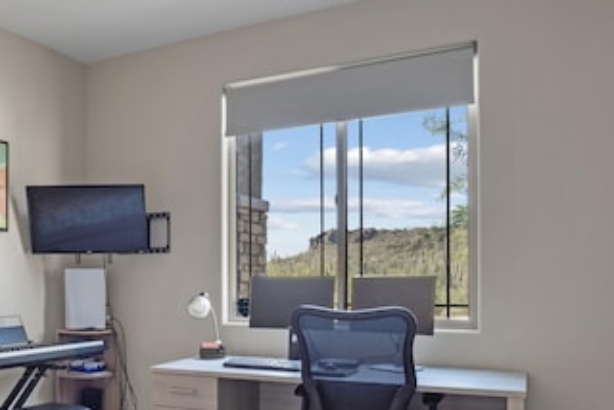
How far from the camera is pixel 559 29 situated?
3.20m

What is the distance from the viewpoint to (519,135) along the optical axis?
322 centimetres

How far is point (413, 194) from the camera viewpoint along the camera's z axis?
11.5ft

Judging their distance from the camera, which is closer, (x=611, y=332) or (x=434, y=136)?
(x=611, y=332)

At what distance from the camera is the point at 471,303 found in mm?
3287

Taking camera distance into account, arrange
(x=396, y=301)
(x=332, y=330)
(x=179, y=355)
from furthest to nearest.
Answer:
(x=179, y=355), (x=396, y=301), (x=332, y=330)

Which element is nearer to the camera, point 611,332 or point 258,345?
point 611,332

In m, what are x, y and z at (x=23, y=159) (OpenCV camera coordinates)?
(-1.79, -0.28, 3.76)

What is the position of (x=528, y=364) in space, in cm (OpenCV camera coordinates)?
(106, 79, 305)

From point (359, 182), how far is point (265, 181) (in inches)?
24.3

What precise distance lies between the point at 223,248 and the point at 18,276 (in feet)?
4.25

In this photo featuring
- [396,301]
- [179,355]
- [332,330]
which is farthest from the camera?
[179,355]

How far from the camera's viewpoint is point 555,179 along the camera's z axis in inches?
123

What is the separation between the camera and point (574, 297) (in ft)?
9.91

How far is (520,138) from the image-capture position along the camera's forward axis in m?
3.21

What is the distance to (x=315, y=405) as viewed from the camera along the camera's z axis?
104 inches

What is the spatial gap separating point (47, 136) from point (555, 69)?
9.82ft

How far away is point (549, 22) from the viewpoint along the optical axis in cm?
322

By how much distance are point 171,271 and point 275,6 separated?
1.70m

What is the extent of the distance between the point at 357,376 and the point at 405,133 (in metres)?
1.51

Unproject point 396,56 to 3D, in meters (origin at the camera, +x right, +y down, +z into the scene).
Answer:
(0.46, -0.79, 3.50)

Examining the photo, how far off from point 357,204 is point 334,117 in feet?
1.66

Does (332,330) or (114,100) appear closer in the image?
(332,330)
